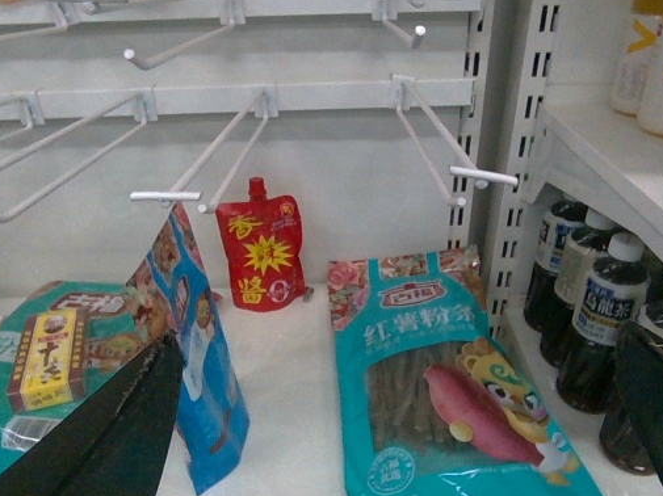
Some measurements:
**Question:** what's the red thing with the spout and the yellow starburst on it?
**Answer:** A spouted sauce pouch

**Question:** From the camera's point of view, is the spot at pixel <167, 239> or the spot at pixel <441, 385> farther away? Answer in a sentence.
**Answer:** Seen from the camera, of the spot at pixel <441, 385> and the spot at pixel <167, 239> the further one is the spot at pixel <441, 385>.

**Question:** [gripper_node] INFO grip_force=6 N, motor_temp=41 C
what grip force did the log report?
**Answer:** The log reported a grip force of 6 N.

**Question:** how far is it the teal snack bag at <456, 411> to the spot at pixel <302, 461>
Measure in millimetres. Roughly is fine. Answer in a sentence.
**Answer:** Going straight from the teal snack bag at <456, 411> to the spot at pixel <302, 461> covers 146 mm.

**Question:** Estimate depth: the teal snack bag at <456, 411>. Measure in millimetres. Roughly is fine. Answer in a sentence.
**Answer:** The z-distance from the camera to the teal snack bag at <456, 411> is 466 mm.

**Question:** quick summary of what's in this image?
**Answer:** A white store-style shelf with metal hanging hooks above a few packaged foods, including teal bags, a blue packet and a red spouted pouch, with dark bottles on a shelf to the right.

**Question:** From where the camera stands, is the spot at pixel <218, 467> or the spot at pixel <289, 180> closer? Answer in a sentence.
**Answer:** Of the spot at pixel <218, 467> and the spot at pixel <289, 180>, nearest the camera position is the spot at pixel <218, 467>.

